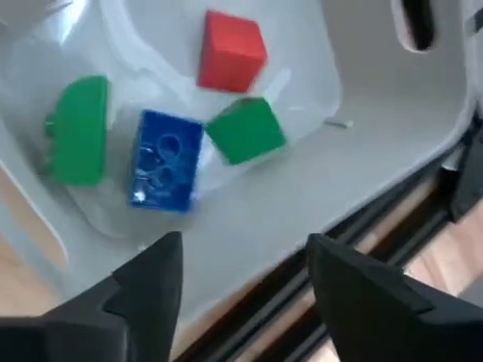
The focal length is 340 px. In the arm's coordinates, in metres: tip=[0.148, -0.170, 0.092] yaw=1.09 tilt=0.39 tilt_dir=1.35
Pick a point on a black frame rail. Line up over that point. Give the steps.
Black frame rail: at (423, 231)
Where the gripper would land: (189, 194)
Gap right in the picture: about 0.207 m
Gap up in the picture: about -0.059 m
Picture right, in the arm's axes = (cos(yaw), sin(yaw)) = (cos(1.09), sin(1.09)) = (0.462, 0.887)
Picture up, in the arm's axes = (-sin(yaw), cos(yaw)) = (-0.887, 0.462)
Move = gap right * picture right + gap up * picture up = 0.207 * (0.462, 0.887) + (-0.059) * (-0.887, 0.462) = (0.148, 0.156) m
New position = tip + move = (0.148, -0.170) + (0.148, 0.156) = (0.296, -0.014) m
Distance to move = sqrt(0.148^2 + 0.156^2) = 0.215 m
Lined up to begin with (within 0.02 m)? 0.215 >= 0.02, so no
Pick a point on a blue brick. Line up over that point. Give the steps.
Blue brick: at (166, 161)
Where the gripper would land: (189, 194)
Gap right in the picture: about -0.011 m
Gap up in the picture: about 0.017 m
Picture right, in the arm's axes = (cos(yaw), sin(yaw)) = (cos(1.09), sin(1.09)) = (0.462, 0.887)
Picture up, in the arm's axes = (-sin(yaw), cos(yaw)) = (-0.887, 0.462)
Move = gap right * picture right + gap up * picture up = -0.011 * (0.462, 0.887) + 0.017 * (-0.887, 0.462) = (-0.020, -0.002) m
New position = tip + move = (0.148, -0.170) + (-0.020, -0.002) = (0.128, -0.172) m
Distance to move = sqrt((-0.020)^2 + (-0.002)^2) = 0.02010 m
Lined up to begin with (within 0.02 m)? 0.02010 >= 0.02, so no
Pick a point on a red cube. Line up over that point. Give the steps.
Red cube: at (231, 51)
Where the gripper would land: (189, 194)
Gap right in the picture: about 0.027 m
Gap up in the picture: about 0.069 m
Picture right, in the arm's axes = (cos(yaw), sin(yaw)) = (cos(1.09), sin(1.09)) = (0.462, 0.887)
Picture up, in the arm's axes = (-sin(yaw), cos(yaw)) = (-0.887, 0.462)
Move = gap right * picture right + gap up * picture up = 0.027 * (0.462, 0.887) + 0.069 * (-0.887, 0.462) = (-0.049, 0.056) m
New position = tip + move = (0.148, -0.170) + (-0.049, 0.056) = (0.099, -0.114) m
Distance to move = sqrt((-0.049)^2 + 0.056^2) = 0.074 m
Lined up to begin with (within 0.02 m)? 0.074 >= 0.02, so no
